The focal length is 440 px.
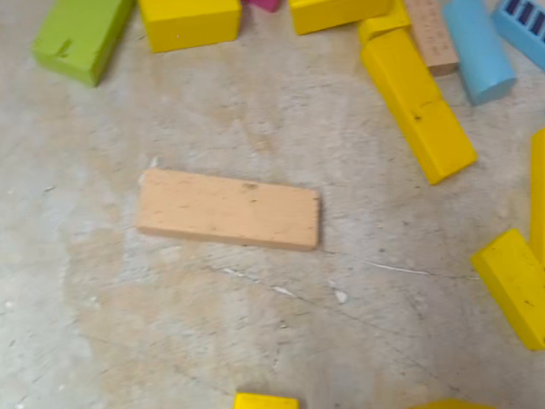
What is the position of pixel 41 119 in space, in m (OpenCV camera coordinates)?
(-0.117, -0.040, 0.235)

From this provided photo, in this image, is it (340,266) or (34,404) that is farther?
(340,266)

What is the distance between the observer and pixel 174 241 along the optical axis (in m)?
0.230

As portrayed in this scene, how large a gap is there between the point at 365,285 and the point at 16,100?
203 millimetres

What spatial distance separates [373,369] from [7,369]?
0.175 meters

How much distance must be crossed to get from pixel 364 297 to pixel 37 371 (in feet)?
0.534

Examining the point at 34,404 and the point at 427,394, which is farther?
the point at 427,394

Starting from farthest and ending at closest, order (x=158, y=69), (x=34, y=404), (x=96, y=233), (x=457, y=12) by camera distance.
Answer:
(x=457, y=12) > (x=158, y=69) > (x=96, y=233) > (x=34, y=404)

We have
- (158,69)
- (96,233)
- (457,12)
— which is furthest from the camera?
(457,12)

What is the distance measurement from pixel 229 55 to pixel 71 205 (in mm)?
119

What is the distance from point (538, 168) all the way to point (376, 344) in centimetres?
15.5

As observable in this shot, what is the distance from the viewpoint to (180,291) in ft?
0.733

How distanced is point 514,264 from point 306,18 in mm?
181

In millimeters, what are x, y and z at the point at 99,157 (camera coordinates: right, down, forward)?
(-88, -22, 235)

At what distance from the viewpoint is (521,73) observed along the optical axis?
311 mm

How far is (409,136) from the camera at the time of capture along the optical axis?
0.269m

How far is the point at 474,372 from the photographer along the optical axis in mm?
240

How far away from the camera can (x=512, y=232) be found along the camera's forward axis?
25.4 centimetres

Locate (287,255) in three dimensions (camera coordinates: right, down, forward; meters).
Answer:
(0.009, 0.026, 0.239)

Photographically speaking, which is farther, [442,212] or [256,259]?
[442,212]

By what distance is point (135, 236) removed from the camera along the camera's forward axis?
0.227 meters

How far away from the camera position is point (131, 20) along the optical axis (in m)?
0.262

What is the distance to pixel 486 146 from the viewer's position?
28.7cm
